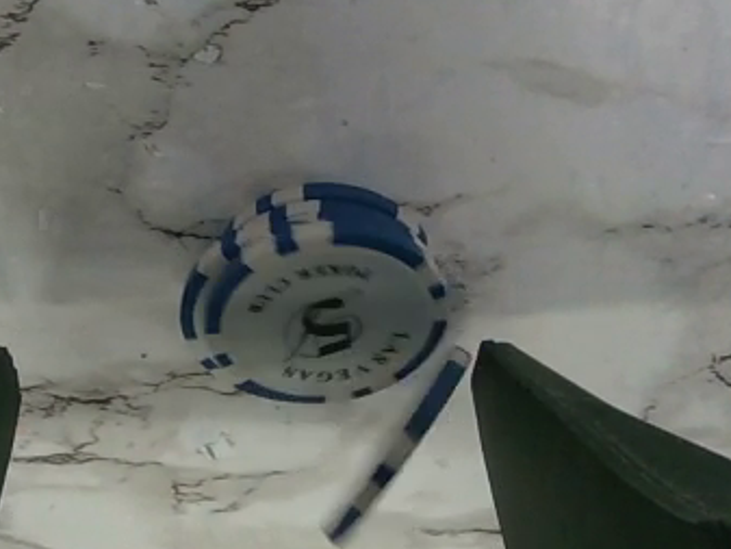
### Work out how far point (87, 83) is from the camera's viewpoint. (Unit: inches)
5.1

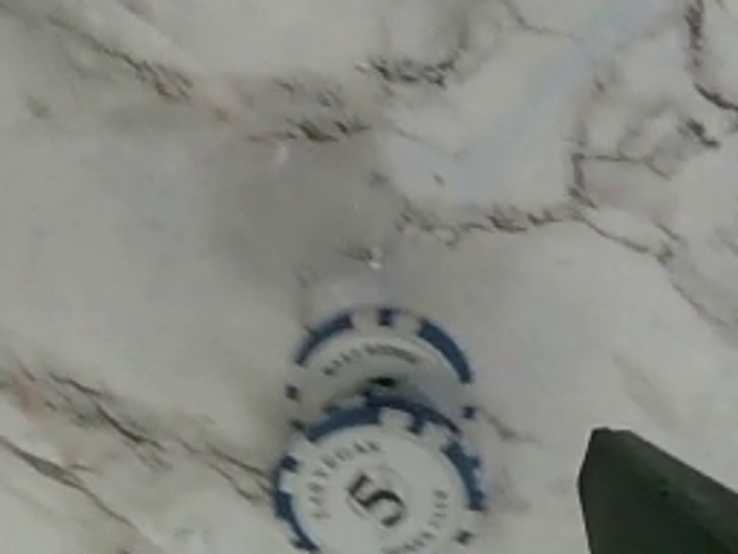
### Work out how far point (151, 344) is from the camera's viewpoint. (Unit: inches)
9.6

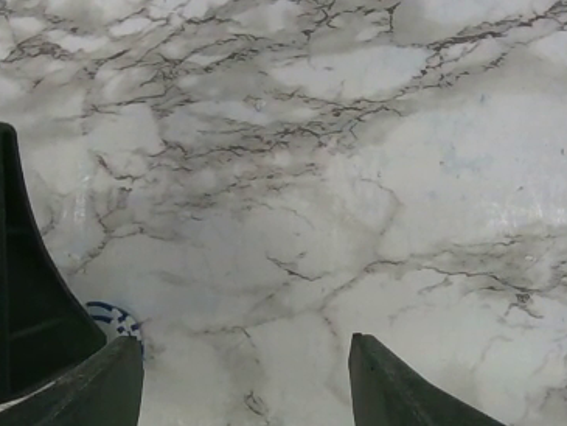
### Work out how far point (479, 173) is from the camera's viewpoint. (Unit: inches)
11.3

